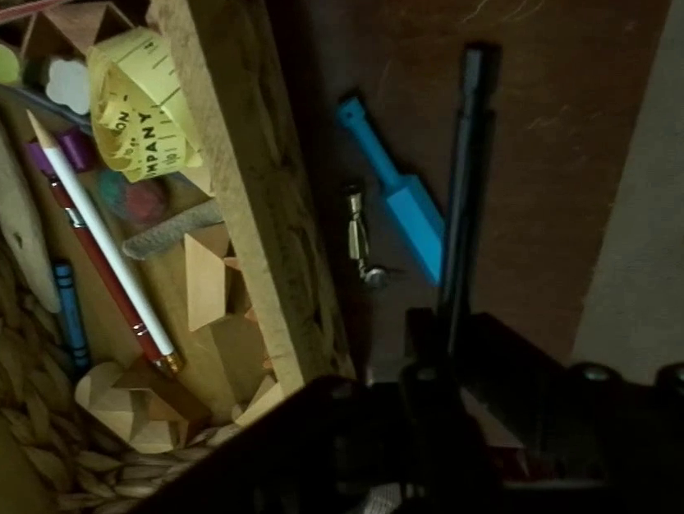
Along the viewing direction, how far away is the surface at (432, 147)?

32.6 cm

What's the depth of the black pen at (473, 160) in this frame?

13.5 cm

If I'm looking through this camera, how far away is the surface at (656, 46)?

28.9 cm

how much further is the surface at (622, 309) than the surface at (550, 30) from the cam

76.5 cm

